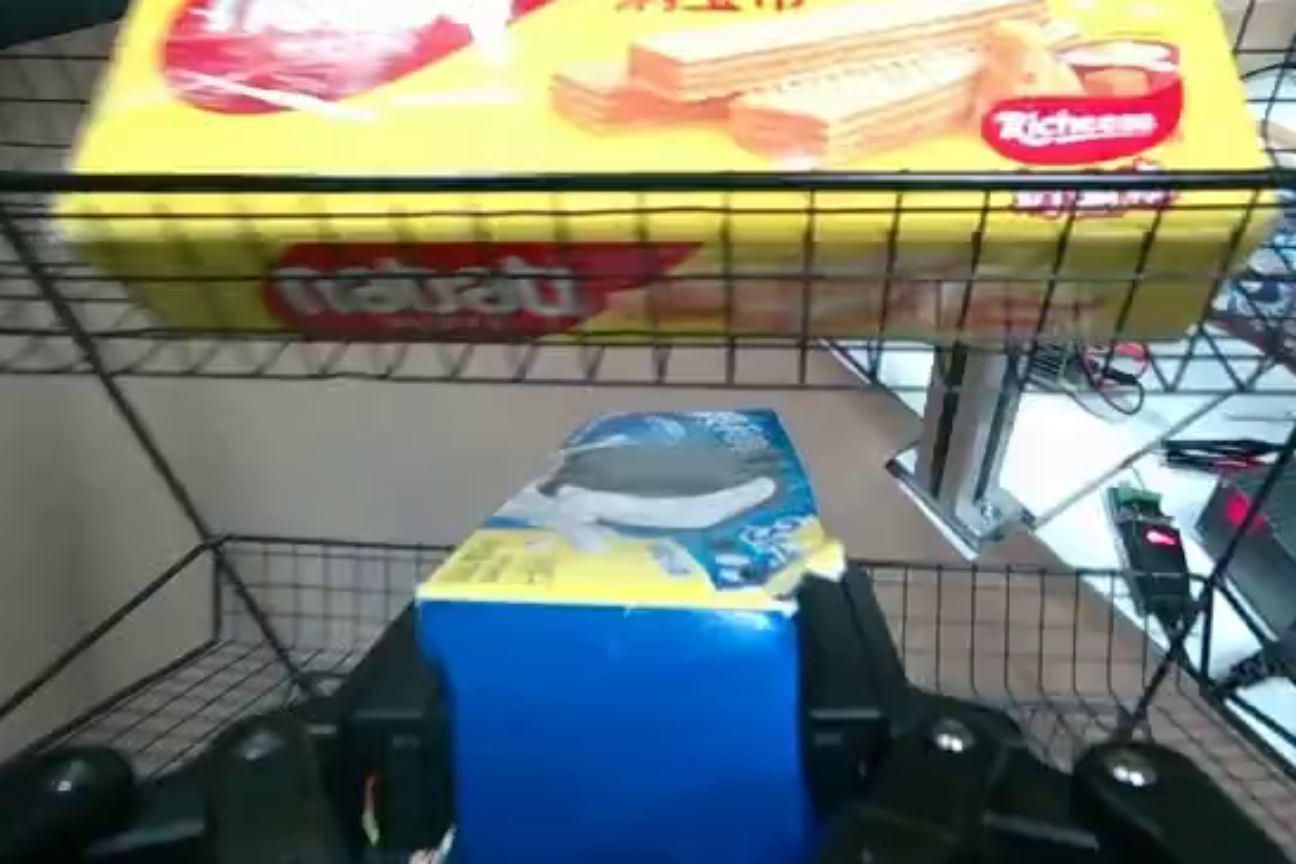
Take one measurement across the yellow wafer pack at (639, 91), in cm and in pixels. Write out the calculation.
Real span ≈ 19.5 cm
Opposite edges: (100, 91), (1242, 91)
Span in pixels = 1242 − 100 = 1142 px
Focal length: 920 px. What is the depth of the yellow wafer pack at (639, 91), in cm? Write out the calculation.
Distance = focal length × real span ÷ span in pixels = 920 × 19.5 ÷ 1142 = 15.7 cm
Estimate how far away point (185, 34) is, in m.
0.168
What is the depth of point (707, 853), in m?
0.111
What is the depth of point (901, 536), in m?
0.564
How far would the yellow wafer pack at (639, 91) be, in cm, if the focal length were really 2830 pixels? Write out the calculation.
Distance = focal length × real span ÷ span in pixels = 2830 × 19.5 ÷ 1142 = 48.3 cm
